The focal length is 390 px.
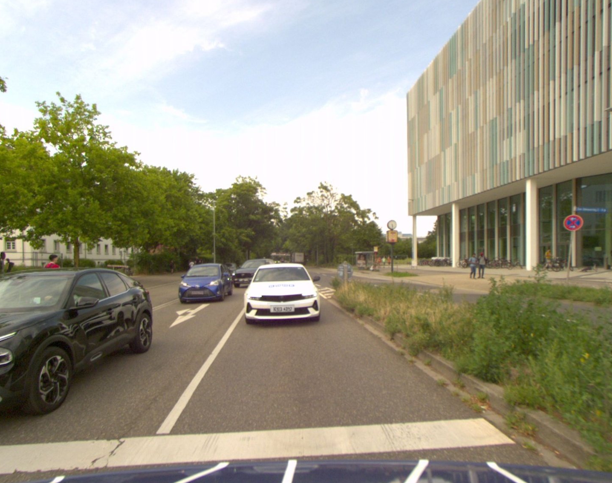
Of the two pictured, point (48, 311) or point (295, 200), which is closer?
point (48, 311)

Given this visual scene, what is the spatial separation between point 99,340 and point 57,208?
27178 millimetres

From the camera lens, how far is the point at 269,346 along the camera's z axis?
735 centimetres

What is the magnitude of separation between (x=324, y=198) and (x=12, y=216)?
58.3 meters

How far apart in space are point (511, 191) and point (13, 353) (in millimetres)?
45485

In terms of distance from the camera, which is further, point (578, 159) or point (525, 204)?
point (525, 204)

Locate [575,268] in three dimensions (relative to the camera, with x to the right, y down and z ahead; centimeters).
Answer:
(2229, 235, 3286)

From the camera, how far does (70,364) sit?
4356 mm

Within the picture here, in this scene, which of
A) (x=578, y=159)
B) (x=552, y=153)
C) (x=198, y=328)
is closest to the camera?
(x=198, y=328)

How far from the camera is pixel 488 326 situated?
16.1ft

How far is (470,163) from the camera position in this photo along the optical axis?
144ft

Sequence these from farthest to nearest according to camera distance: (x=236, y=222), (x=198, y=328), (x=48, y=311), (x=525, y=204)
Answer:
(x=236, y=222) > (x=525, y=204) > (x=198, y=328) > (x=48, y=311)

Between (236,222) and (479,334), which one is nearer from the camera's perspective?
(479,334)

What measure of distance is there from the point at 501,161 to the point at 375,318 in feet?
116

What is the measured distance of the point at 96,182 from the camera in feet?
94.7

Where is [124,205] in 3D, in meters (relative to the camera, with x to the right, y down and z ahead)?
(-12.22, -2.37, 25.72)

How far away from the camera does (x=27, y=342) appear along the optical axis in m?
3.78

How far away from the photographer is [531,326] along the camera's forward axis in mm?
4974

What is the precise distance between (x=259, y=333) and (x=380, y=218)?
6412cm

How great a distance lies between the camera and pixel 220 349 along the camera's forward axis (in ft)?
23.4

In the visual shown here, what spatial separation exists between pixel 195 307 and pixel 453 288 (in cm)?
1438

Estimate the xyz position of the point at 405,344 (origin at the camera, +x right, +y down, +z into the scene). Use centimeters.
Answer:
(143, 151, 560)

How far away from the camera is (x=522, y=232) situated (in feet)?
138
